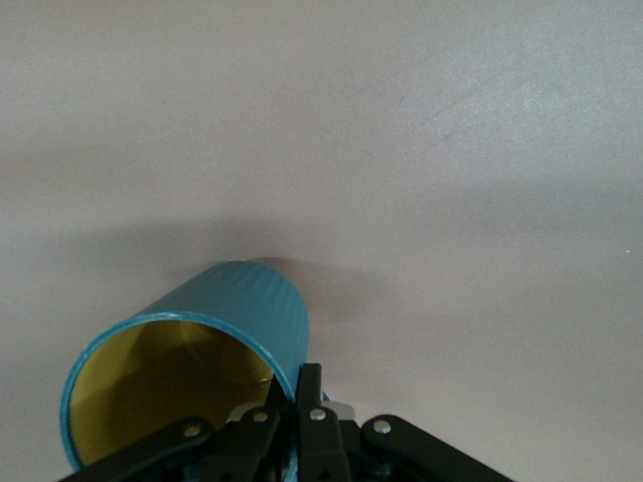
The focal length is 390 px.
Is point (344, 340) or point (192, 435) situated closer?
point (192, 435)

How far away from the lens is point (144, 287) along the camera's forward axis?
24.4cm

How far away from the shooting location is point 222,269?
0.20 meters

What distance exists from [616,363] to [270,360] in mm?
226

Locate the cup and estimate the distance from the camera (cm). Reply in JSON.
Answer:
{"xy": [236, 325], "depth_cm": 13.2}

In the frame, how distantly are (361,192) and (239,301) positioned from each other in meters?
0.11

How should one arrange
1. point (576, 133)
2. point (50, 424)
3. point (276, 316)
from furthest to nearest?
point (50, 424) → point (576, 133) → point (276, 316)

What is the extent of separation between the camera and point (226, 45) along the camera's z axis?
0.21 m

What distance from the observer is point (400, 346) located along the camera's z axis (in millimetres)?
242

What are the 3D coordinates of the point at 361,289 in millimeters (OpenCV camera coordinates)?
(23, 29, 238)

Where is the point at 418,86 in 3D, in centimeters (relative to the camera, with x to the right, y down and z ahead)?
(5.3, -8.7, 21.6)

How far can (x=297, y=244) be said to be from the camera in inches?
9.24

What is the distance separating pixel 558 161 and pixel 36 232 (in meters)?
0.32

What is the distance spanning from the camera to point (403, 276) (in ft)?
0.77

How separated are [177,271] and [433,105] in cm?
18.1

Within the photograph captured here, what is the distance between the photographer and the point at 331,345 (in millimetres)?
243

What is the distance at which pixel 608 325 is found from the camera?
0.23 m

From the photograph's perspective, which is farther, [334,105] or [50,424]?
[50,424]
